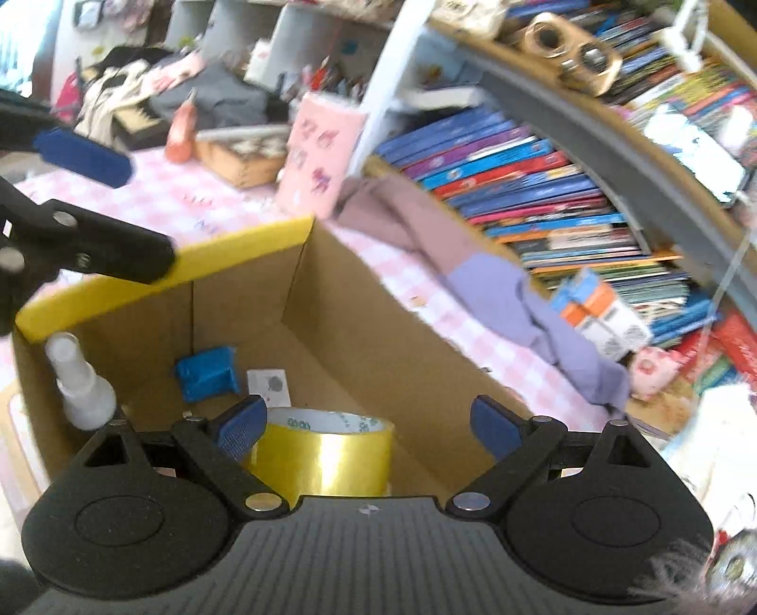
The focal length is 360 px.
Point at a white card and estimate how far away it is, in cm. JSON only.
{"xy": [267, 381], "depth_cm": 25.7}
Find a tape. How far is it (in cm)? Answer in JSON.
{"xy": [322, 451], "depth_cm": 16.5}
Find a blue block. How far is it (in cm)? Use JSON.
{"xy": [206, 373], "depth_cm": 23.5}
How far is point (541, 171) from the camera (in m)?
0.467
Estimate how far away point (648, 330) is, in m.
0.395
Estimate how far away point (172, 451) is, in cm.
7.4
